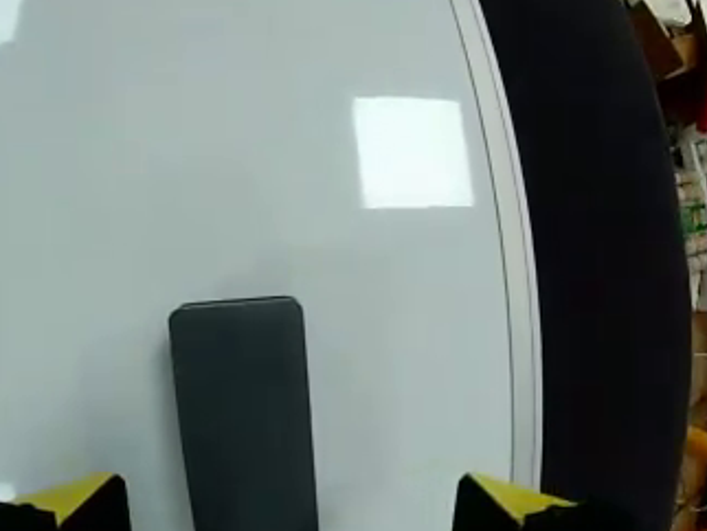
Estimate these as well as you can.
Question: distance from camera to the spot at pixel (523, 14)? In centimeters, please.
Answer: 23.8 cm

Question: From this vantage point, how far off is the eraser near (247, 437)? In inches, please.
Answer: 5.9 in

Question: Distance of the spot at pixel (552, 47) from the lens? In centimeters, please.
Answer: 23.8 cm

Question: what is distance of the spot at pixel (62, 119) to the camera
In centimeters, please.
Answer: 18.4 cm

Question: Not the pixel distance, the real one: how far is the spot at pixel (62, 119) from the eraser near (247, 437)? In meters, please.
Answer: 0.172 m

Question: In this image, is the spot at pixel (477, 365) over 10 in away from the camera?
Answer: No

